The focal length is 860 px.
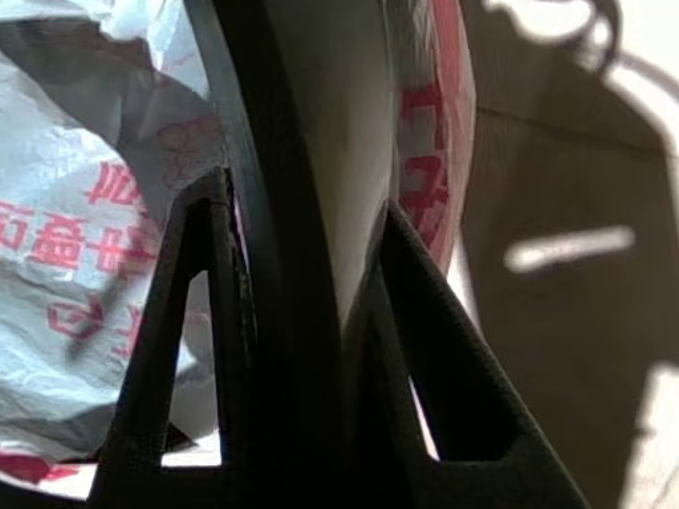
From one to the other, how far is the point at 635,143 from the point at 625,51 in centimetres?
5.5

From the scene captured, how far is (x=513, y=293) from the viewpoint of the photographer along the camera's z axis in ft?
1.82

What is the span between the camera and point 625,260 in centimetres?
54.1

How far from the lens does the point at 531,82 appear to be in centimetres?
49.7

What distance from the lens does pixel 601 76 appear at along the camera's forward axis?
49.3 centimetres

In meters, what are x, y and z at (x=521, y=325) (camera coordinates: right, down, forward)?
(0.111, 0.044, 0.565)

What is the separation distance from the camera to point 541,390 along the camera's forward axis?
588 millimetres

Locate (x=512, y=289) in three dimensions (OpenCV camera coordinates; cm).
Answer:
(10.4, 2.1, 55.3)

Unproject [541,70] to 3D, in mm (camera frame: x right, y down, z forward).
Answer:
(109, -103, 493)

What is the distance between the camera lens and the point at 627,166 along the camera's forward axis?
1.688ft

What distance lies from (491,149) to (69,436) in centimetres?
31.3

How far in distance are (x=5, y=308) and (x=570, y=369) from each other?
386 millimetres

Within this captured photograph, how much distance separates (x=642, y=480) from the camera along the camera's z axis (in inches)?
24.16

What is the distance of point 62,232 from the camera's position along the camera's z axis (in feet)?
1.04

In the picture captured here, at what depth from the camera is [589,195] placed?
0.52 m
